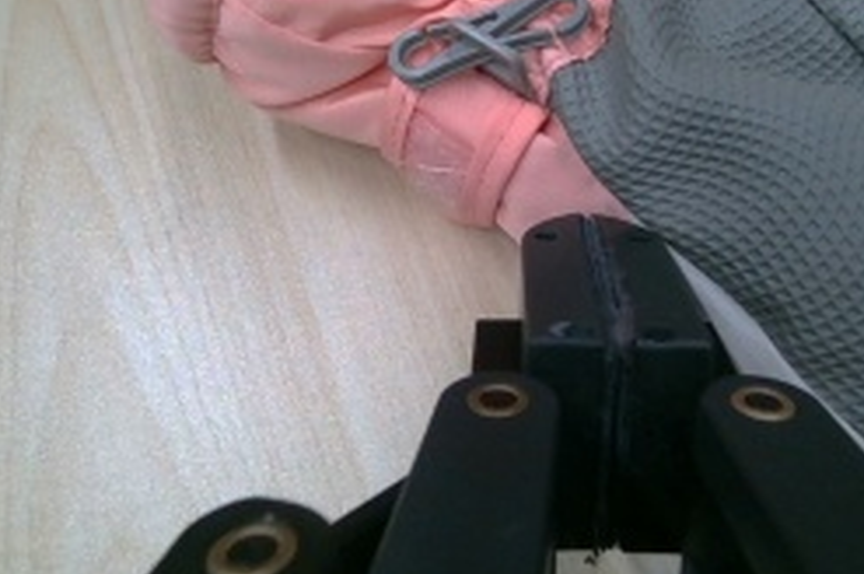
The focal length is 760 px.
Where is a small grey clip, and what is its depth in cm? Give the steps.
Position in the image: (487, 36)
Edges: (410, 85), (585, 24)
Size in pixels = √((585 − 410)² + (85 − 24)²) = 185 px
Physical size ≈ 2.4 cm
Depth = focal length × physical size / size in pixels = 760 × 2.4 / 185 = 9.9 cm
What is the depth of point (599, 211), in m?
0.10
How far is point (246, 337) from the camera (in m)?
0.12
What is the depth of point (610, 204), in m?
0.10
